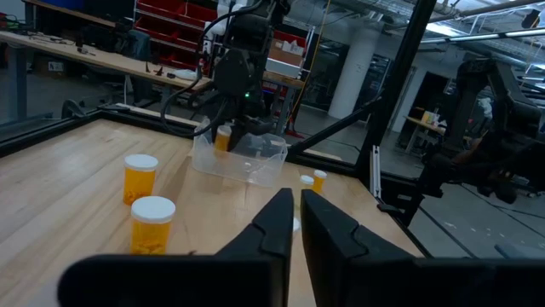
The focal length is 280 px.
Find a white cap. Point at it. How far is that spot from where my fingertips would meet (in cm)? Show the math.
Where the fingertips would meet: at (300, 205), depth ≈ 11.0 cm
White cap: at (154, 208), depth ≈ 29.3 cm
Ahead = object depth - fingertip depth = 29.3 - 11.0 = 18.3 cm
Right of the fingertips ≈ -13.8 cm
Down from the fingertips ≈ 3.6 cm
Straight-line distance = sqrt(ahead^2 + right^2 + down^2) = sqrt(18.3^2 + (-13.8)^2 + 3.6^2) = 23.2 cm
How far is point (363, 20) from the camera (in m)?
4.90
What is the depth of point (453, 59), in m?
4.90
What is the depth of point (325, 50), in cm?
499.8
